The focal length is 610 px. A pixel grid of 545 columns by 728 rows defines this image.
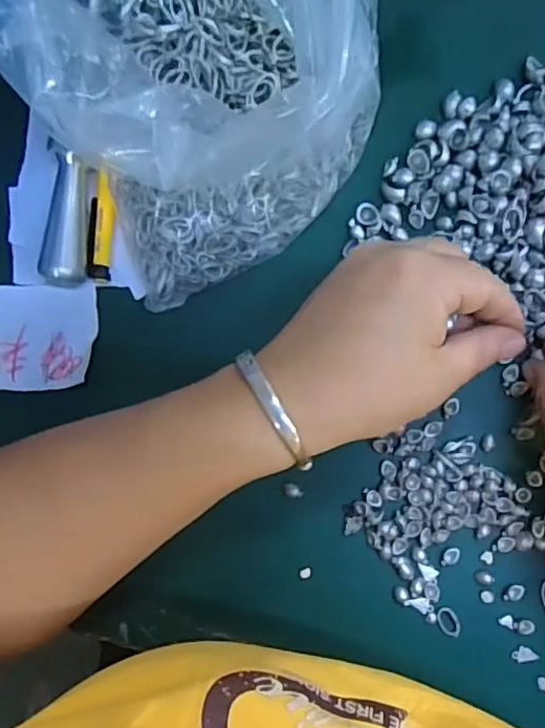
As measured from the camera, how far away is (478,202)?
1.030 feet

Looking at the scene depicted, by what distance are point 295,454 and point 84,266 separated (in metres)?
0.154

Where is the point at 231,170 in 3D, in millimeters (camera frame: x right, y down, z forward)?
(-17, -86, 311)

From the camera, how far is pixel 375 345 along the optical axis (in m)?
0.227

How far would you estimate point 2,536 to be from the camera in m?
0.236

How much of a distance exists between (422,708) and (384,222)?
23.0 cm

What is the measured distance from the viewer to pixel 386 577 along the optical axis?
303 mm

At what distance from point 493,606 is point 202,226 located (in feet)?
0.797

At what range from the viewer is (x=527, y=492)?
0.988 feet

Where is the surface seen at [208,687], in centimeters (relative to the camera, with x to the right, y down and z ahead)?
(-2.1, 11.1, 19.4)

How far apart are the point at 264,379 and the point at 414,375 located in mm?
58

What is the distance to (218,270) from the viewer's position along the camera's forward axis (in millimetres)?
324

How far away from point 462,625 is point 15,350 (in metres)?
0.272

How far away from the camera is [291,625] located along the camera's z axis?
12.15 inches

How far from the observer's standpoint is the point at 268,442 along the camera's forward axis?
0.773 ft

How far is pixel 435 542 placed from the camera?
0.302 metres

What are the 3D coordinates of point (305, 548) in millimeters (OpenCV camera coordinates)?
(19, 99, 308)

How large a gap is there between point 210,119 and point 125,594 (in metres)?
0.233
